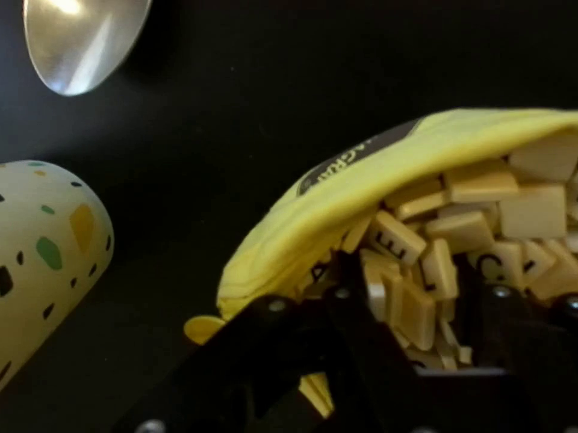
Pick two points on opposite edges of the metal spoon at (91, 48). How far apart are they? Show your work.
True span ≈ 3.3 cm
Endpoints: (27, 48), (130, 48)
Span in pixels = 130 - 27 = 103 px
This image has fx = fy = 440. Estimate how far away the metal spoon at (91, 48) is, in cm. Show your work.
Depth = focal length × true span / span in pixels = 440 × 3.3 / 103 = 14.1 cm
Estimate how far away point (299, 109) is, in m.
0.16
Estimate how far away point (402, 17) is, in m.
0.15
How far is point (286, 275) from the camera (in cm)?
12.9
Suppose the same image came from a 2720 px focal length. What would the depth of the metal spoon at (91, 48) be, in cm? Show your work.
Depth = focal length × true span / span in pixels = 2720 × 3.3 / 103 = 87.1 cm
